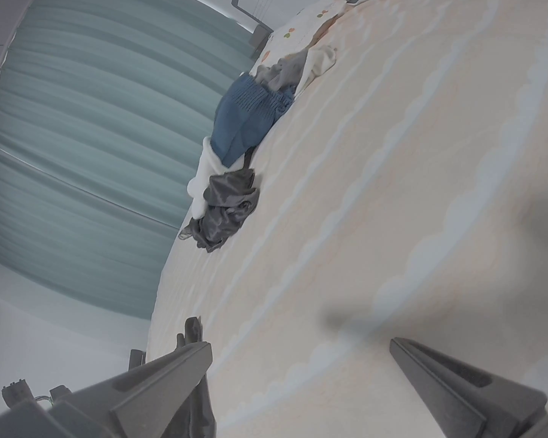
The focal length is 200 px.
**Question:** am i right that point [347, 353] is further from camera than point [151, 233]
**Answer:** No

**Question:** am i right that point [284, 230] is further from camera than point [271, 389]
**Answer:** Yes

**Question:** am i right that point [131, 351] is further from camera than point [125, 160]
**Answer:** Yes

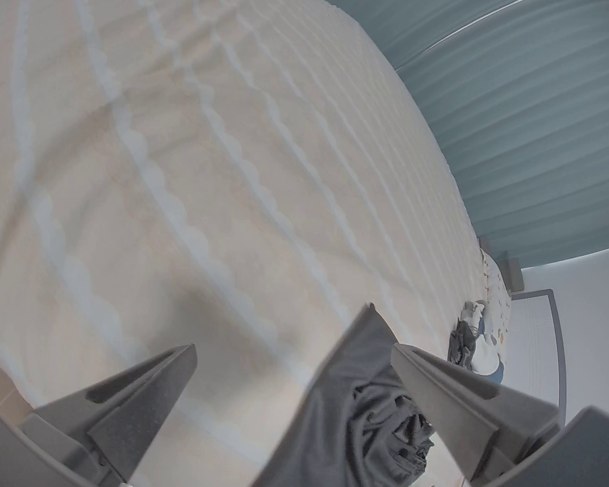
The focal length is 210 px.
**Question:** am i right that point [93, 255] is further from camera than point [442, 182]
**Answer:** No

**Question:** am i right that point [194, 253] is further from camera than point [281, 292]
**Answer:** No

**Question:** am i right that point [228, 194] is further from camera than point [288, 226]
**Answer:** No

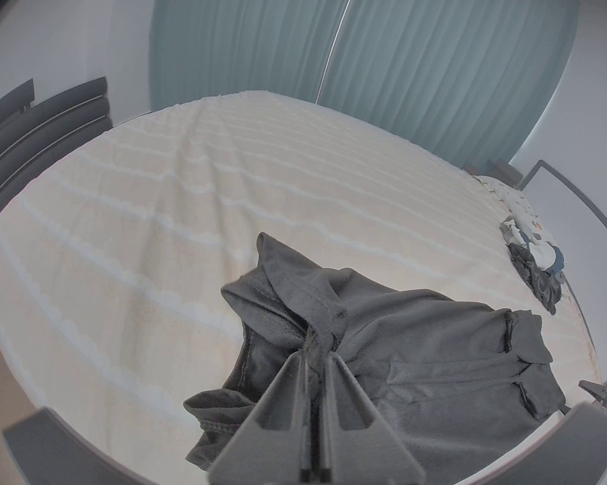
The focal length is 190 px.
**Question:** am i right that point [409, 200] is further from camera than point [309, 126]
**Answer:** No

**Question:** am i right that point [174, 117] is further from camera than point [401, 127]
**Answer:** No

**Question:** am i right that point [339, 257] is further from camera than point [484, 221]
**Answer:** No

